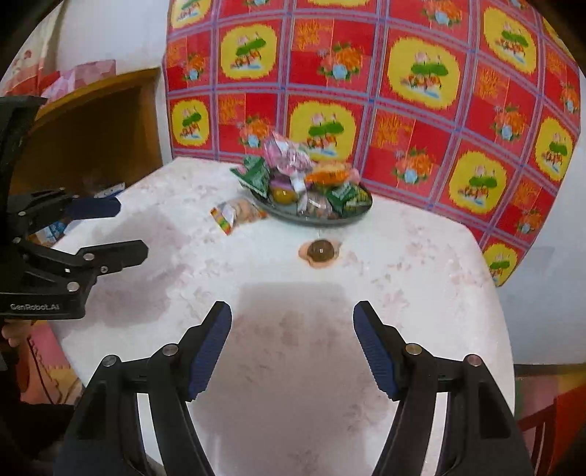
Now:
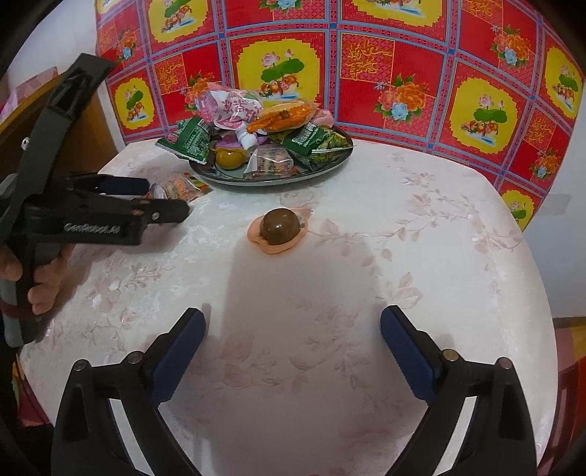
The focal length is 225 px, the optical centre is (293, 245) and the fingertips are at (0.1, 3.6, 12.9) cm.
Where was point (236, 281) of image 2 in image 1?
[291, 281]
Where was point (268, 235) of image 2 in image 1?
[313, 255]
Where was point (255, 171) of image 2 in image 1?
[304, 210]
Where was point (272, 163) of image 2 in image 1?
[316, 207]
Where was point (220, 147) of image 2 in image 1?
[277, 186]
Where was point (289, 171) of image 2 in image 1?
[328, 214]
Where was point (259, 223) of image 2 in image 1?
[307, 247]
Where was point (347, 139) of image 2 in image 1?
[369, 195]
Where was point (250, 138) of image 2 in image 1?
[301, 185]
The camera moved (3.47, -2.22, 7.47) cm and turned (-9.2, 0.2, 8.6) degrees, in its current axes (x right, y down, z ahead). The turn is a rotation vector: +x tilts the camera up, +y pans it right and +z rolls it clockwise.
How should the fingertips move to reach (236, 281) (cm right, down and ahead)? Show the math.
In image 1: (291, 281)
Lens distortion: small
Without the rotation = (291, 281) rotated by (9.2, -0.2, -8.6) degrees = (293, 245)
Shift in x = 293 - 236 = 57 px
Pixels from centre = 293 - 293 = 0 px
Depth = (focal length · move right - pixels from centre · move ahead) / shift = (225 · 3.47 - 0 · 7.47) / 57 = (780.75 - 0) / 57 = 780.75 / 57 = 13.7 cm
Right of the camera = (x - centre x) · depth / focal length = (236 - 293) · 13.7 / 225 = -3.5 cm
Down from the camera = (y - centre y) · depth / focal length = (281 - 245) · 13.7 / 225 = 2.2 cm
Offset = (right, down, depth) - fingertips = (-3.5, 2.2, 13.7) - (0.1, 3.6, 12.9) = (-3.6, -1.4, 0.8) cm
If I closed now, would that point be between the fingertips? maybe
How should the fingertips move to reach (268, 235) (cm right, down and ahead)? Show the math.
In image 1: (313, 255)
Lens distortion: small
Without the rotation = (313, 255) rotated by (9.2, -0.2, -8.6) degrees = (311, 216)
Shift in x = 311 - 268 = 43 px
Pixels from centre = 311 - 293 = 18 px
Depth = (focal length · move right - pixels from centre · move ahead) / shift = (225 · 3.47 - 18 · 7.47) / 43 = (780.75 - 134.46) / 43 = 646.29 / 43 = 15.0 cm
Right of the camera = (x - centre x) · depth / focal length = (268 - 293) · 15.0 / 225 = -1.7 cm
Down from the camera = (y - centre y) · depth / focal length = (235 - 245) · 15.0 / 225 = -0.7 cm
Offset = (right, down, depth) - fingertips = (-1.7, -0.7, 15.0) - (0.1, 3.6, 12.9) = (-1.8, -4.3, 2.1) cm
If I closed now, would that point be between the fingertips? no
